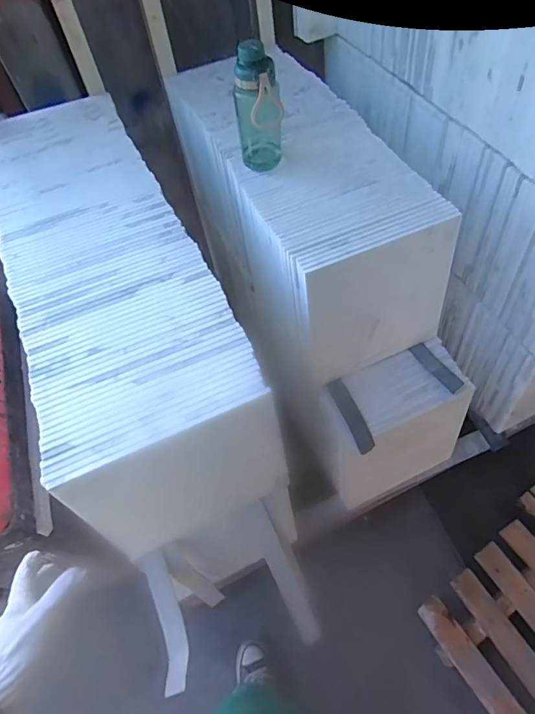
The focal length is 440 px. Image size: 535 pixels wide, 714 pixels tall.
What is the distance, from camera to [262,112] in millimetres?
739

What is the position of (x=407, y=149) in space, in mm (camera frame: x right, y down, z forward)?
(321, -474, 1011)

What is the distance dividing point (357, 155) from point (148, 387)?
594mm

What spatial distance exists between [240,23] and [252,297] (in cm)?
74.4

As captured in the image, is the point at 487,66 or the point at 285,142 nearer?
the point at 487,66

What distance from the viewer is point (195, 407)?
0.595 metres

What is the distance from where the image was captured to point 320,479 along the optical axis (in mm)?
1021

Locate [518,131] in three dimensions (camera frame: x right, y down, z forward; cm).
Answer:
(42.8, -38.5, 75.2)

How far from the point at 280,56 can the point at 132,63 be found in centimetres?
39.7

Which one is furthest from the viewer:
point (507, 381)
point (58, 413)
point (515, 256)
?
point (507, 381)

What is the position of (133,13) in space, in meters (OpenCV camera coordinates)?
(-0.328, -0.836, 1.075)

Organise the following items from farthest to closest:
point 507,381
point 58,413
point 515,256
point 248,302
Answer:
point 248,302
point 507,381
point 515,256
point 58,413

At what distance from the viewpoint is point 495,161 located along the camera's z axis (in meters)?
0.818

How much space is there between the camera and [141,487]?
0.780 meters

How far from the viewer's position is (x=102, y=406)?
0.607m

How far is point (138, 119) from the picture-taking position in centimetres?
128.9

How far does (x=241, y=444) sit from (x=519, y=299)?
0.639 metres

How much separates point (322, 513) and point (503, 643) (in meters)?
0.487

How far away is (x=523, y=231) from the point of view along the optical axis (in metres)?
0.833

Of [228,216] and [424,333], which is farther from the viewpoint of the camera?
[228,216]

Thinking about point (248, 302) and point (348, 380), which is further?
point (248, 302)

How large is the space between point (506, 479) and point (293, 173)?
36.36 inches

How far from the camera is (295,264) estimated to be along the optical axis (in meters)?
0.740
